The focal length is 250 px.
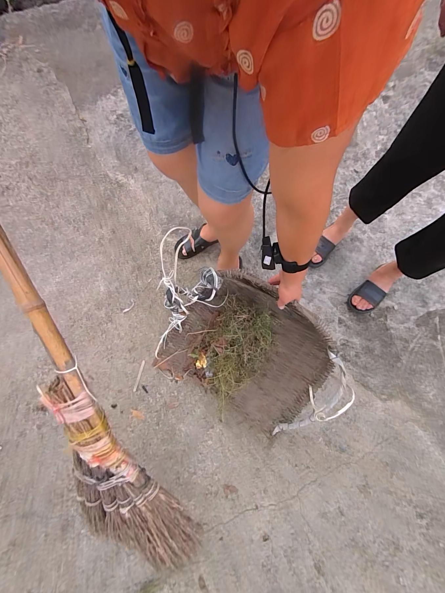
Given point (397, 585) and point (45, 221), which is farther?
point (45, 221)

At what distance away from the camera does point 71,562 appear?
781 mm

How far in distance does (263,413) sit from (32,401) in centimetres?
84.3

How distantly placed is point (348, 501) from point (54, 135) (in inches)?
81.46

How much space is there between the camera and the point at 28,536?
805 mm

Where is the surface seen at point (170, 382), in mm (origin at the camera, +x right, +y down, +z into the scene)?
(-195, 324, 933)

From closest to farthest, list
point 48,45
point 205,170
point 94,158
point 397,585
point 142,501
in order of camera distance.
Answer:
point 205,170, point 142,501, point 397,585, point 94,158, point 48,45

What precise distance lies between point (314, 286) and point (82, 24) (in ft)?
7.403

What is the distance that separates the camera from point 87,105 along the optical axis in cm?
140.0

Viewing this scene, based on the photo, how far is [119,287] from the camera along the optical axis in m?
1.044

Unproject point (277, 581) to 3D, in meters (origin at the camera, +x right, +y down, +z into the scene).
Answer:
(0.167, 0.872, 0.762)

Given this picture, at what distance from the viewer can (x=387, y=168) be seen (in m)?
0.715

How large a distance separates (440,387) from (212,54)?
1.212m

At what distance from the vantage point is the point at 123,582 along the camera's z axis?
2.515ft

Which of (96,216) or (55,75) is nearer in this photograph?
(96,216)

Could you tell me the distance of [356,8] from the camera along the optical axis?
145mm

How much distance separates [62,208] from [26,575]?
135.0 cm

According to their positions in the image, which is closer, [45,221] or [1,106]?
[45,221]

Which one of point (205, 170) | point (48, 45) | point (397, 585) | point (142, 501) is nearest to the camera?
point (205, 170)

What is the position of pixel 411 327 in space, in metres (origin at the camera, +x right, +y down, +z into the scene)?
(0.739, 0.121, 0.972)

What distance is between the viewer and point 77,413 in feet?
1.658

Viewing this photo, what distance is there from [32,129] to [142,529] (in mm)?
1849

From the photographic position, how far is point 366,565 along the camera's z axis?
769 millimetres
